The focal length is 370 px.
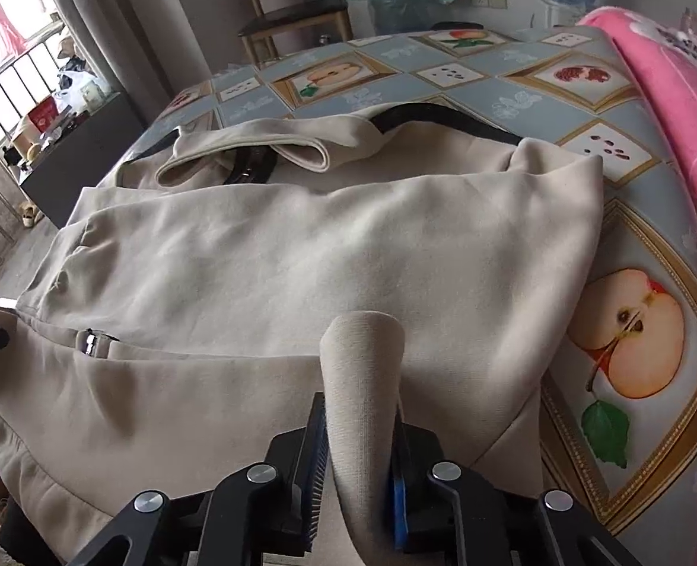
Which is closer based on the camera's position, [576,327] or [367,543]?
[367,543]

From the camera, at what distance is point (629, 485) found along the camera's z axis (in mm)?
95

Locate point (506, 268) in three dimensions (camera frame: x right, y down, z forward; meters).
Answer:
(0.072, -0.008, 0.157)

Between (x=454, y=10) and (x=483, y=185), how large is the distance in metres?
1.757

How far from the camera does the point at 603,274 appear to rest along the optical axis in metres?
0.151

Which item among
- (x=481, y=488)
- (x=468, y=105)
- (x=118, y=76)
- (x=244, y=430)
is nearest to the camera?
(x=481, y=488)

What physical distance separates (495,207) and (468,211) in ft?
0.047

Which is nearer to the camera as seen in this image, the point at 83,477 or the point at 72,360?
the point at 83,477

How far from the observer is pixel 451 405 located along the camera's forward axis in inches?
4.93

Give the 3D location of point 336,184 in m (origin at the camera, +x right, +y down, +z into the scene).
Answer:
(-0.008, -0.066, 0.236)

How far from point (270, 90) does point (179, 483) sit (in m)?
0.436

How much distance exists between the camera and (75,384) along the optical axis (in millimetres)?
175

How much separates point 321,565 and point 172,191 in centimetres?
30.2

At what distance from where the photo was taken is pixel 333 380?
9.8cm

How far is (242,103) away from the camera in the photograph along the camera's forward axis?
1.332ft

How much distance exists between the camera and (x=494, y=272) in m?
0.156

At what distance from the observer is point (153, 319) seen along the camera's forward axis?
199mm

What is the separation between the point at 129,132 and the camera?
1226 mm

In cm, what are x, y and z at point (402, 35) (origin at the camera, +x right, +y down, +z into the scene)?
(7.8, -36.9, 44.9)

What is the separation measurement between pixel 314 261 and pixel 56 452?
201 mm

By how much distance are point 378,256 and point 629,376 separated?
0.129m

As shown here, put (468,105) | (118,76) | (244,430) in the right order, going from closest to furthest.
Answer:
1. (244,430)
2. (468,105)
3. (118,76)

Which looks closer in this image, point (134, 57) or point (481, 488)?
point (481, 488)
